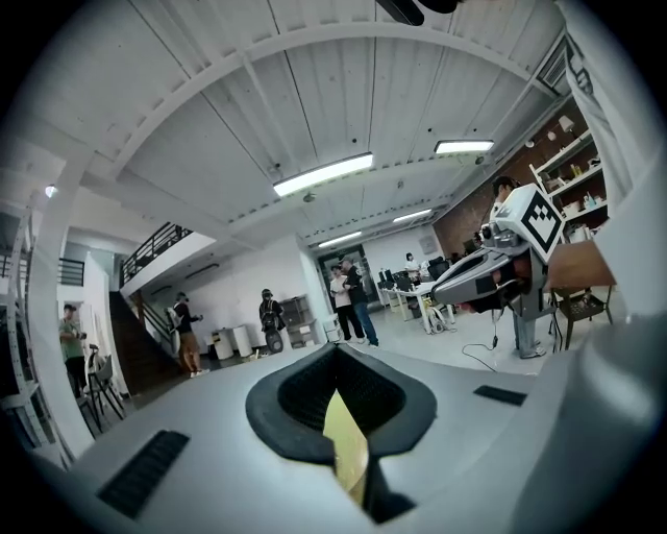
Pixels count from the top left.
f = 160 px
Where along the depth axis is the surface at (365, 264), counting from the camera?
about 5.100 m
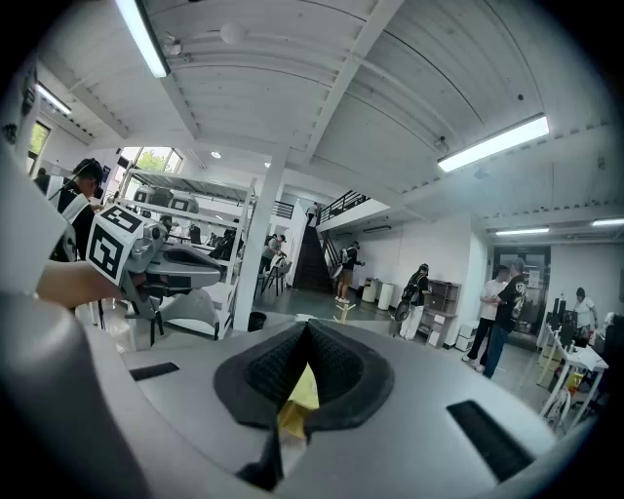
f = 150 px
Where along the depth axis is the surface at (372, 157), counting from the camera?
about 1.920 m
